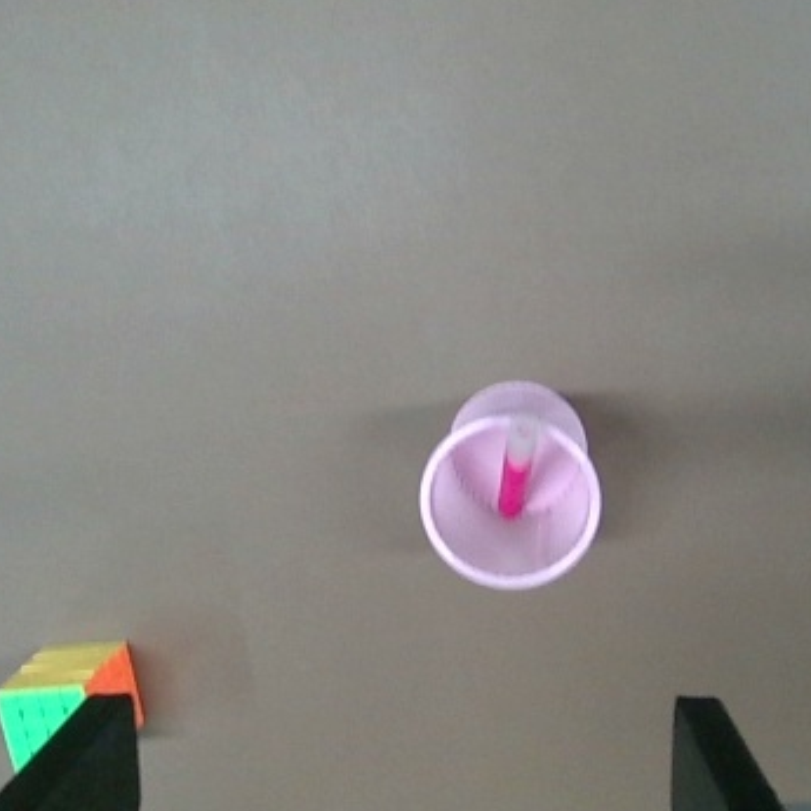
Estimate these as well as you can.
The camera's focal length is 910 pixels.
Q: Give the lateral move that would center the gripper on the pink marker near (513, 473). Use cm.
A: right by 3.6
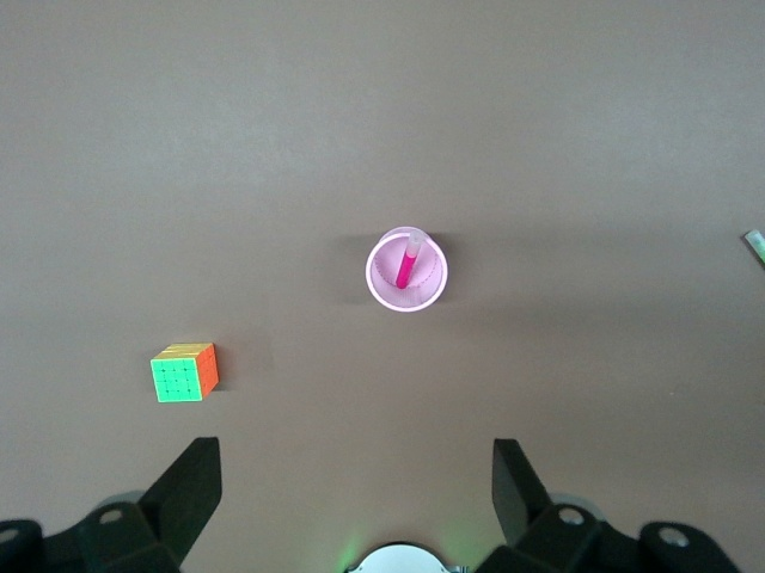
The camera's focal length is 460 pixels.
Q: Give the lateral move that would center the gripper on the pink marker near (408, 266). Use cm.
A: right by 3.6
